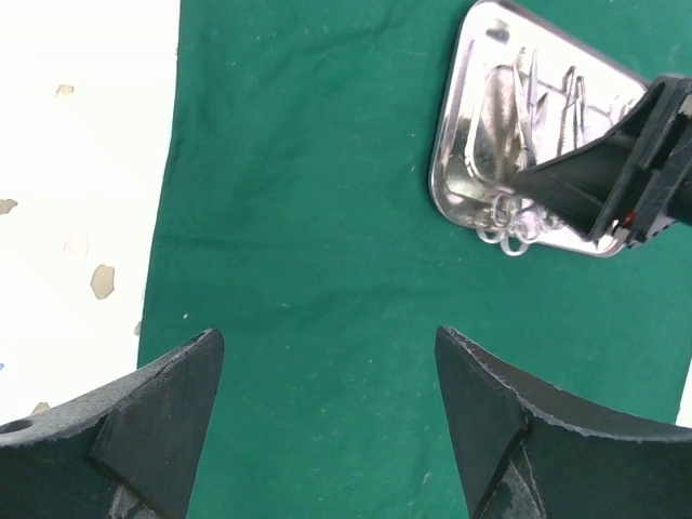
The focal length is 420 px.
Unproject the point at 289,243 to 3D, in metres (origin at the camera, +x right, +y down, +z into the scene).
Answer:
(-0.041, -0.012, 0.272)

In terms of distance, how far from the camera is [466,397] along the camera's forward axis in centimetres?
11.0

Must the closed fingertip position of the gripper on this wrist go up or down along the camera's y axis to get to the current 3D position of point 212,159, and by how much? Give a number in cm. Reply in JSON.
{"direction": "up", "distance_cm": 8.5}

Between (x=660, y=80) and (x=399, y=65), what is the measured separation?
0.501ft

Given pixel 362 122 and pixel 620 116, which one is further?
pixel 620 116

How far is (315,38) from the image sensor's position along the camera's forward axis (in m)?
0.259

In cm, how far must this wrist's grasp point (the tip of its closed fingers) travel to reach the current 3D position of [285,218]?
13.6

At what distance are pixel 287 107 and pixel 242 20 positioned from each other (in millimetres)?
53

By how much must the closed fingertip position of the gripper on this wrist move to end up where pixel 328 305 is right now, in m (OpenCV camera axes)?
(-0.009, 0.005, 0.143)

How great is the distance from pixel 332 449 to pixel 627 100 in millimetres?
408

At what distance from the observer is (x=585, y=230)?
0.280m

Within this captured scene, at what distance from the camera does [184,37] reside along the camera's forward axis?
0.229m

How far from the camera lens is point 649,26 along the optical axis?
15.40 inches

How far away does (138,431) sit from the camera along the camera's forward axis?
0.281ft

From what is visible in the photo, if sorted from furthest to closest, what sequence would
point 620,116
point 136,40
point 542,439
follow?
point 620,116 → point 136,40 → point 542,439

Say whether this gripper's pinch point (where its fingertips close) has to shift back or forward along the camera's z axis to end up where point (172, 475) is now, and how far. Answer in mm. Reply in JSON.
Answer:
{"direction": "back", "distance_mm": 46}

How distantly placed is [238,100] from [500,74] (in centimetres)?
20.4

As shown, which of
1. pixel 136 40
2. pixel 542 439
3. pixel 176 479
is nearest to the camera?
pixel 542 439

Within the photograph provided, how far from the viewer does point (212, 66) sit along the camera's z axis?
0.237 metres

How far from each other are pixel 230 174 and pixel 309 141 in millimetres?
54

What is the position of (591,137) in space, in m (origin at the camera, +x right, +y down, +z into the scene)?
(0.217, -0.113, 0.379)

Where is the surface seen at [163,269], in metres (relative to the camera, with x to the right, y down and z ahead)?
(-0.110, 0.004, 0.243)

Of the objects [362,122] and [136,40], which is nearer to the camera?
[136,40]

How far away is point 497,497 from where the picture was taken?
9.0 cm

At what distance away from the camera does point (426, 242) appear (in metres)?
0.318

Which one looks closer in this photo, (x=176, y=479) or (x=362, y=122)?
(x=176, y=479)

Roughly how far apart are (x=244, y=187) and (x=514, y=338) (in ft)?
0.876
